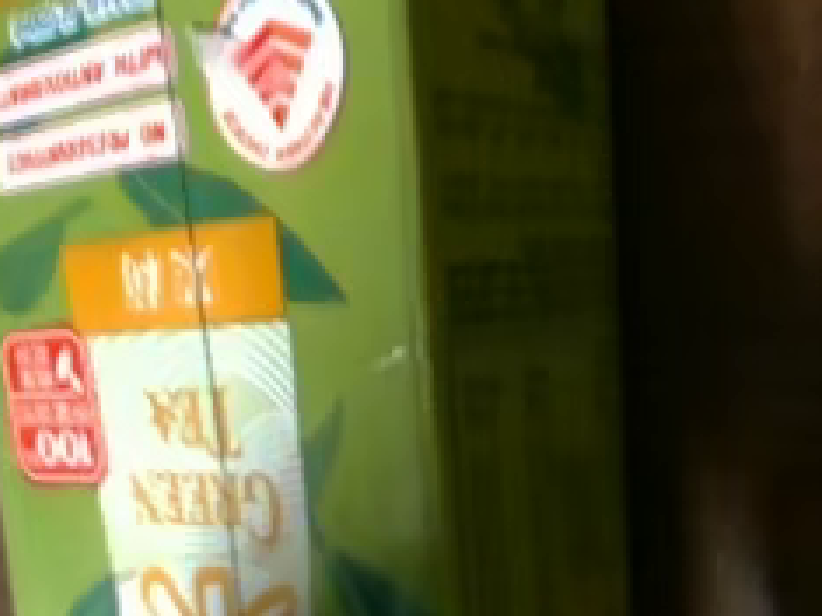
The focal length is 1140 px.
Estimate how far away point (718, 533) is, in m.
0.112
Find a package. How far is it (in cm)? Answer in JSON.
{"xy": [274, 75], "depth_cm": 8.5}
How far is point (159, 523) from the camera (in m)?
0.101
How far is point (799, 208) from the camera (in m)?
0.103
